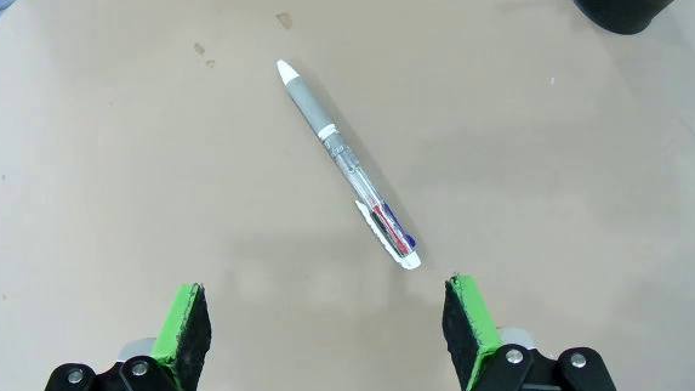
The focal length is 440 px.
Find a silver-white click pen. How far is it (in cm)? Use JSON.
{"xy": [348, 163], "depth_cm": 24.0}
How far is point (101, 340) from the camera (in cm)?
25.6
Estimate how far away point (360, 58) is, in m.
0.252
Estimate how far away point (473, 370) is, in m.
0.108
